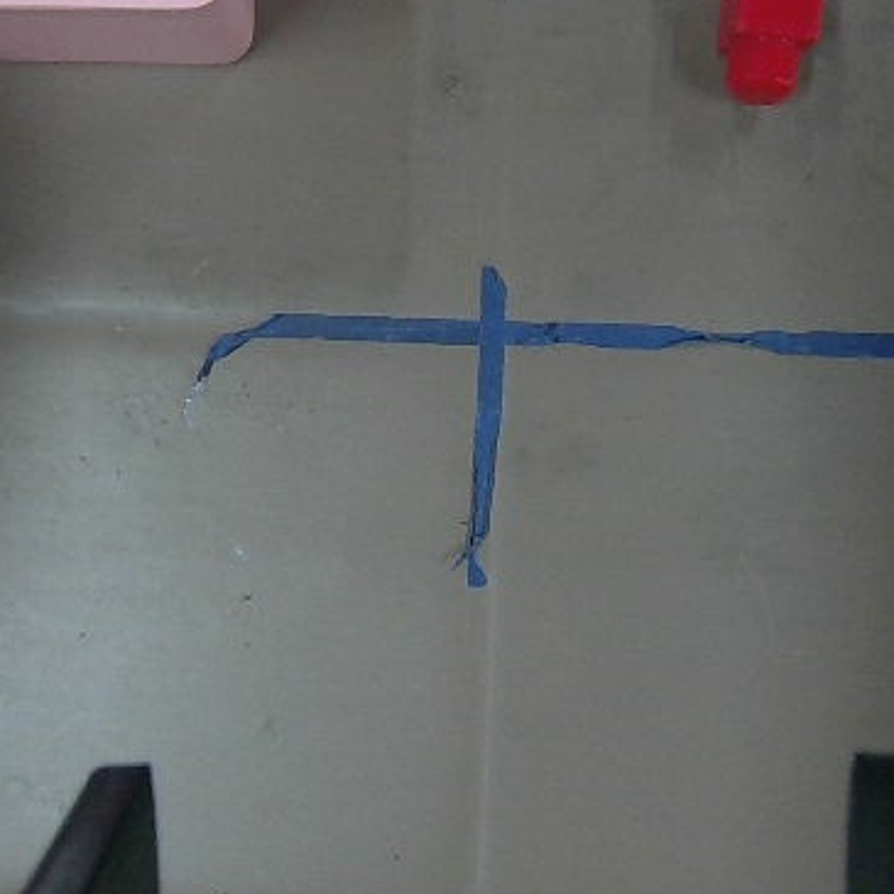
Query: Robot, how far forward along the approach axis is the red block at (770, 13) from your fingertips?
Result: 28.1cm.
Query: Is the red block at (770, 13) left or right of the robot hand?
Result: Right.
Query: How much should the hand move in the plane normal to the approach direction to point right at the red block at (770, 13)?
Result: 12.0cm to the right and 16.1cm up.
